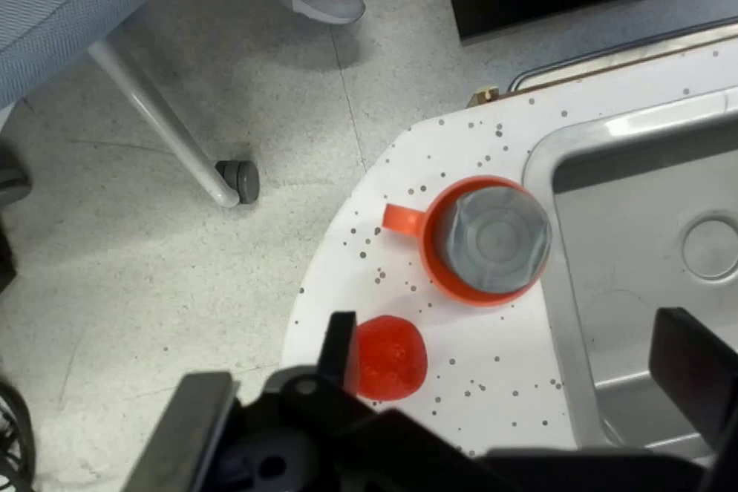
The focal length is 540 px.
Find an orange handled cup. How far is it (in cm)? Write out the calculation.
Pixel: (479, 231)
Opposite edges: (441, 193), (527, 289)
Span in the image = √((527 − 441)² + (289 − 193)²) = 129 px
Real span ≈ 5.6 cm
Distance from the camera = focal length × real span / span in the image = 540 × 5.6 / 129 = 23.4 cm
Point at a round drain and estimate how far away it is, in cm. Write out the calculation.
Pixel: (714, 240)
Opposite edges: (699, 276), (726, 222)
Span in the image = √((726 − 699)² + (276 − 222)²) = 60 px
Real span ≈ 3.8 cm
Distance from the camera = focal length × real span / span in the image = 540 × 3.8 / 60 = 34.2 cm
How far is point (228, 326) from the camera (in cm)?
85.9
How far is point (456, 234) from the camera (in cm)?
21.8
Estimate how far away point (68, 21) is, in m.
0.372
